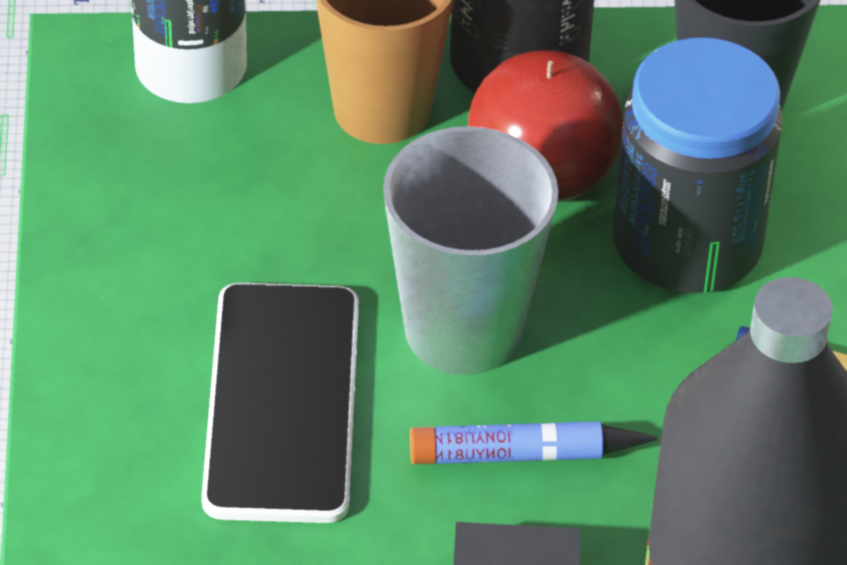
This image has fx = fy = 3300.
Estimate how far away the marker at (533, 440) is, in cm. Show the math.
Physical span ≈ 1.8 cm
Opposite edges: (533, 424), (534, 460)
Span in the image = sqrt((534 - 533)^2 + (460 - 424)^2) = 36 px
Depth = focal length * physical span / span in the image = 3300 * 1.8 / 36 = 165.0 cm
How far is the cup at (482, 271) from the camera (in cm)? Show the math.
Physical span ≈ 12.3 cm
Opposite edges: (460, 127), (497, 367)
Span in the image = sqrt((497 - 460)^2 + (367 - 127)^2) = 243 px
Depth = focal length * physical span / span in the image = 3300 * 12.3 / 243 = 167.0 cm
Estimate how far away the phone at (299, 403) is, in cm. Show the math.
Physical span ≈ 7.0 cm
Opposite edges: (211, 399), (353, 406)
Span in the image = sqrt((353 - 211)^2 + (406 - 399)^2) = 142 px
Depth = focal length * physical span / span in the image = 3300 * 7.0 / 142 = 162.7 cm
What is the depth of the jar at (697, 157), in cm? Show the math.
Physical span ≈ 13.1 cm
Opposite edges: (678, 291), (714, 39)
Span in the image = sqrt((714 - 678)^2 + (291 - 39)^2) = 255 px
Depth = focal length * physical span / span in the image = 3300 * 13.1 / 255 = 169.5 cm
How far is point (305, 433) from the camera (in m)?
1.61
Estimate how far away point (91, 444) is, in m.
1.61
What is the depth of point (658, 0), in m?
3.03
